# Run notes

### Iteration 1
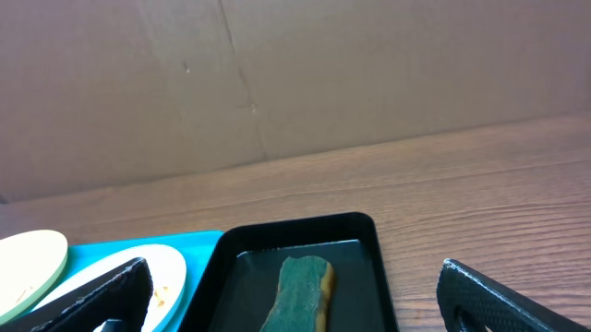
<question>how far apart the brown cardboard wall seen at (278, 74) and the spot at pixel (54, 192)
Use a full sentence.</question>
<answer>As the crow flies, the brown cardboard wall seen at (278, 74) to the spot at pixel (54, 192) is 26.3 inches.</answer>

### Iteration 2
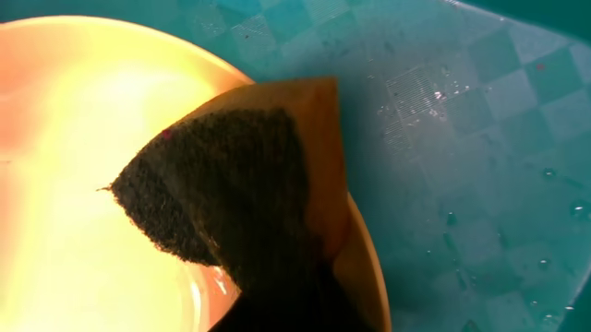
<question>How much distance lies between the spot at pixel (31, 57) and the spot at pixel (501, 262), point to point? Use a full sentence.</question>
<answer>The actual distance between the spot at pixel (31, 57) and the spot at pixel (501, 262) is close to 6.4 inches.</answer>
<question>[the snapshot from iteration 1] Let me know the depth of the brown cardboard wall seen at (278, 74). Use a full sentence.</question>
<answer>The brown cardboard wall seen at (278, 74) lies at roughly 22.3 inches from the camera.</answer>
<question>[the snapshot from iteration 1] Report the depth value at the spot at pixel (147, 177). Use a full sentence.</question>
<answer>The depth of the spot at pixel (147, 177) is 27.9 inches.</answer>
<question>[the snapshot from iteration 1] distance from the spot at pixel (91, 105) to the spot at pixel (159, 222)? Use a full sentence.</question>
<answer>Measured in 3D, the distance from the spot at pixel (91, 105) to the spot at pixel (159, 222) is 12.7 inches.</answer>
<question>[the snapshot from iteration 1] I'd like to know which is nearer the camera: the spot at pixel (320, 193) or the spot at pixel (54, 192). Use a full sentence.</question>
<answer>Of the spot at pixel (54, 192) and the spot at pixel (320, 193), the one nearer the lens is the spot at pixel (320, 193).</answer>
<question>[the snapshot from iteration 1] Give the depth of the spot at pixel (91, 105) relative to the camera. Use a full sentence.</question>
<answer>The z-distance from the camera to the spot at pixel (91, 105) is 25.0 inches.</answer>
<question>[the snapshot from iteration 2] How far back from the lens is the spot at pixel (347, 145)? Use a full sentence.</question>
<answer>The camera is separated from the spot at pixel (347, 145) by 3.7 inches.</answer>
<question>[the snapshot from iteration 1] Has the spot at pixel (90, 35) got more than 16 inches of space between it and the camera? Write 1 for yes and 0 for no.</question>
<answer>1</answer>
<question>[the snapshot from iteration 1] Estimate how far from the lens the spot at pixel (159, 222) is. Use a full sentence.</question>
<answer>The camera sees the spot at pixel (159, 222) at a depth of 20.4 inches.</answer>
